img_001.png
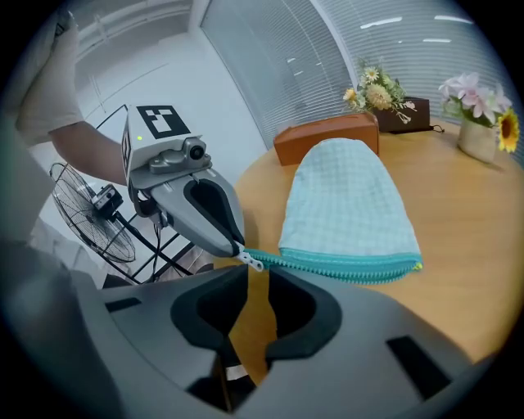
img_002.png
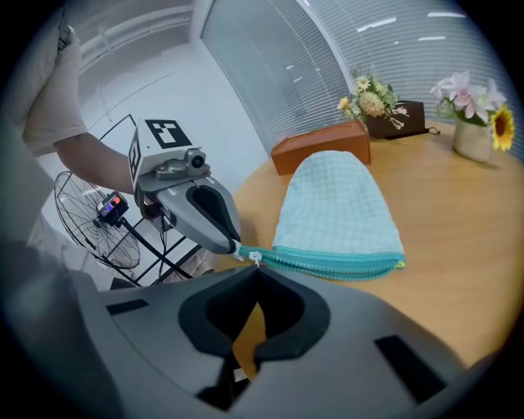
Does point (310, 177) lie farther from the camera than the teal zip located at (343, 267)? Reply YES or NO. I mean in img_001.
YES.
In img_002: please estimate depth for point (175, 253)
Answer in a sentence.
Along the camera's viewing axis, point (175, 253) is 1406 millimeters out.
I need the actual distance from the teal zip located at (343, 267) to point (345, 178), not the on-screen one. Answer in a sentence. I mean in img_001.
A string stretched from the teal zip located at (343, 267) to point (345, 178) would measure 106 millimeters.
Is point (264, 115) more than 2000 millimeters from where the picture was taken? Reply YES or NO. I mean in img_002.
NO.
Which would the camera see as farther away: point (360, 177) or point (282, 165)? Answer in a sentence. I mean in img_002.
Of the two, point (360, 177) and point (282, 165), the farther is point (282, 165).
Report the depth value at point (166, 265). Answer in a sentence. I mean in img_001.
Relative to the camera, point (166, 265) sits at a depth of 1381 millimeters.
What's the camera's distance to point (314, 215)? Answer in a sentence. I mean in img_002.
The distance between the lens and point (314, 215) is 158 millimeters.
